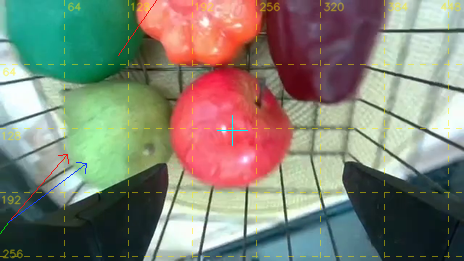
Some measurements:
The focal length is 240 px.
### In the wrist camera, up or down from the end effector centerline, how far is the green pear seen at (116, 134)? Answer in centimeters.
Up 0.3 cm

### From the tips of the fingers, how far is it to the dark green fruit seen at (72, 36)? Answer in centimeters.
12.7 cm

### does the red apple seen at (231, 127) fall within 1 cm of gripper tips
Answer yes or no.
No

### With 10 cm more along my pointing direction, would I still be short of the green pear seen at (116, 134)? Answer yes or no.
No

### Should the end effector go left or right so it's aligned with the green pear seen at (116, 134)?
Left

